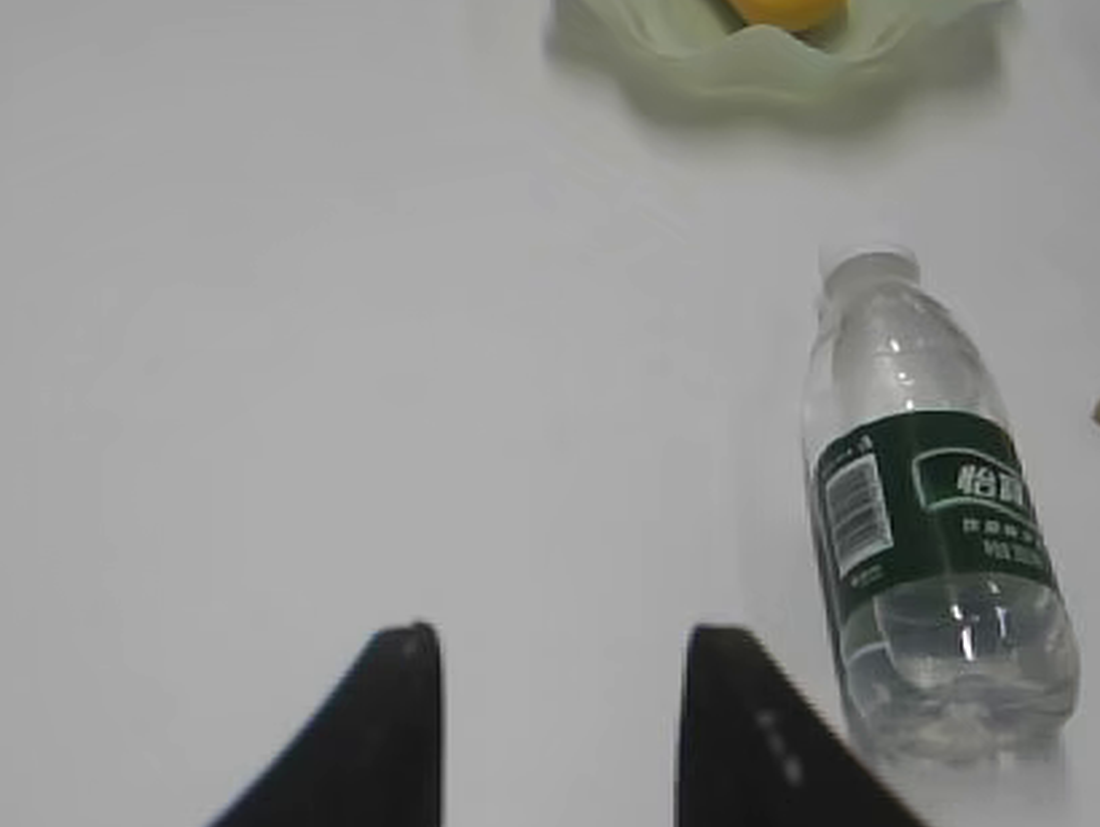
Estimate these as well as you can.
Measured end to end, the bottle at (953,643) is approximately 16 cm.
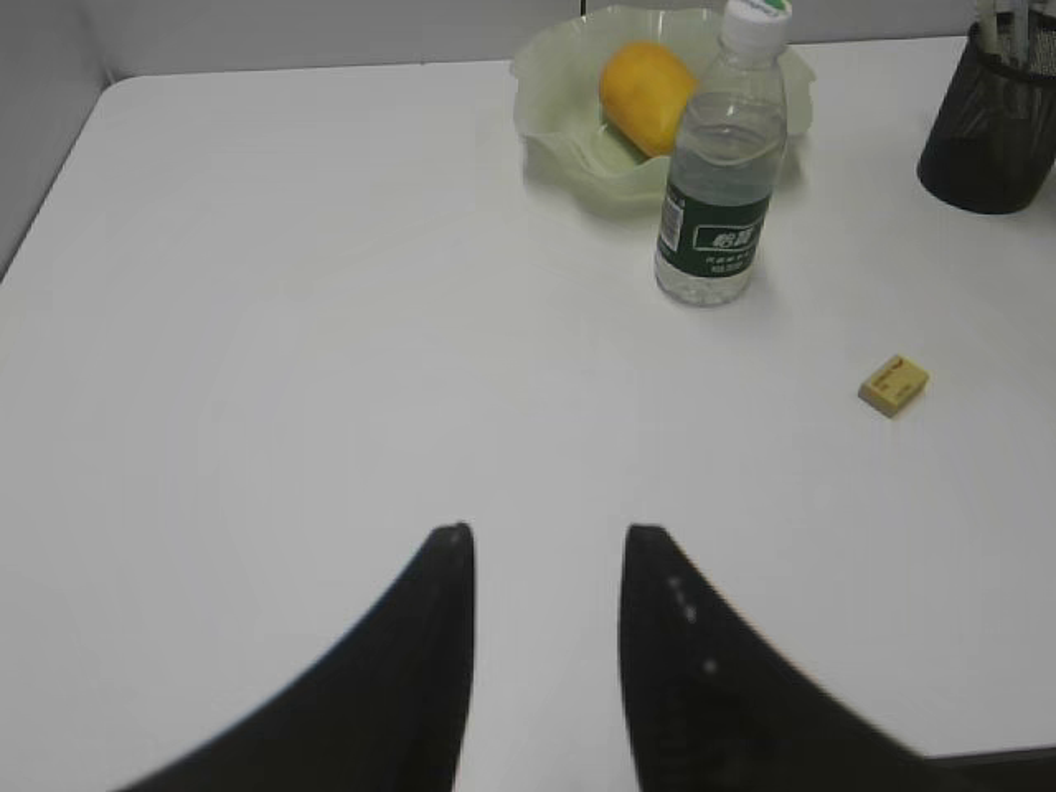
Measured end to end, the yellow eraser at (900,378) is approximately 3 cm.
